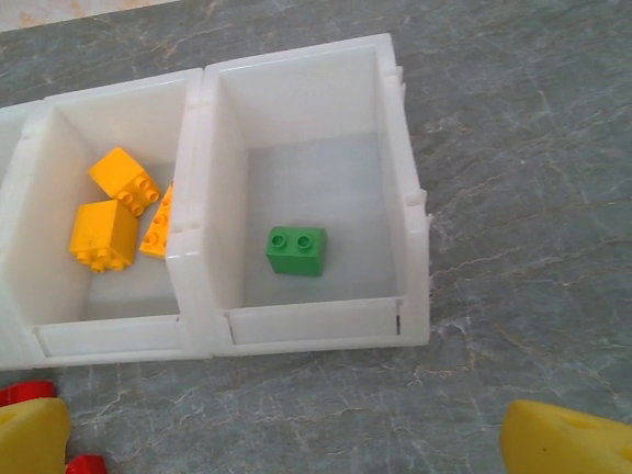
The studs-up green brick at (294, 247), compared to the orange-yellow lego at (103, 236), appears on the right side in the image.
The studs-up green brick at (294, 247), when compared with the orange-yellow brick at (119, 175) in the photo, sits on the right.
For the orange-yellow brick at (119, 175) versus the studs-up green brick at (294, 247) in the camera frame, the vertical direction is up.
